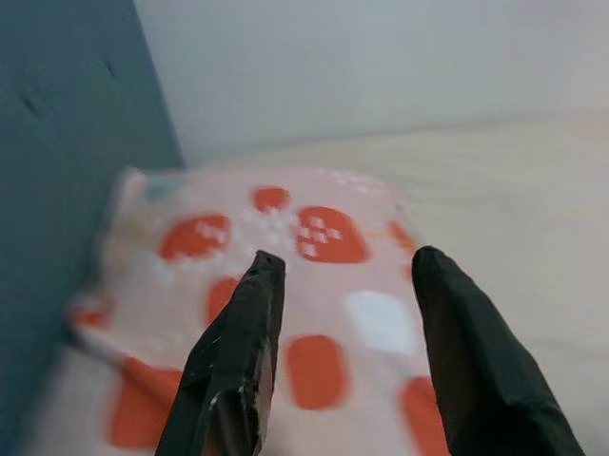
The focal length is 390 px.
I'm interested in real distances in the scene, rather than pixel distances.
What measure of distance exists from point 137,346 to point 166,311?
0.031 m

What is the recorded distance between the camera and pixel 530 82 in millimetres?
858

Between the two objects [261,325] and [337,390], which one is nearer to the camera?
[261,325]

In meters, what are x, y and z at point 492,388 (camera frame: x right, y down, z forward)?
(0.030, 0.026, 0.062)

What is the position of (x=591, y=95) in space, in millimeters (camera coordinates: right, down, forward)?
(656, -305, 890)

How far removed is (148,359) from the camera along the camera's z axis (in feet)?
0.775

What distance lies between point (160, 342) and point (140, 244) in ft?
0.434

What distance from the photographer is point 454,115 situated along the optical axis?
34.46 inches

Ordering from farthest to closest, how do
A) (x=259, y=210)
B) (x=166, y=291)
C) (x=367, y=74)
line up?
(x=367, y=74)
(x=259, y=210)
(x=166, y=291)

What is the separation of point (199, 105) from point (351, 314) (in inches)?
26.59

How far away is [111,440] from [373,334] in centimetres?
15.6

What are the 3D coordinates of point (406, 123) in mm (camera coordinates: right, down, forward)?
(224, -235, 870)

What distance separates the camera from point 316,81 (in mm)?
806

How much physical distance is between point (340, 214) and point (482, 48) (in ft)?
2.184

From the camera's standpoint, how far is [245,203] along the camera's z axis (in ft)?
1.243

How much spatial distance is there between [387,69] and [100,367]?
76.7cm

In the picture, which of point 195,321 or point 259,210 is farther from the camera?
point 259,210

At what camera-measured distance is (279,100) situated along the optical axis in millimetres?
814

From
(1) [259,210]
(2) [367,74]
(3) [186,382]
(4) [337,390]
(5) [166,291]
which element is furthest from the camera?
(2) [367,74]

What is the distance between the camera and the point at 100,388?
22.9cm

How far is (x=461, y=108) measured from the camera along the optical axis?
2.854ft

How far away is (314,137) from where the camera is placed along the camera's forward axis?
2.823 ft

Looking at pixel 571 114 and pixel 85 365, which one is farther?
pixel 571 114
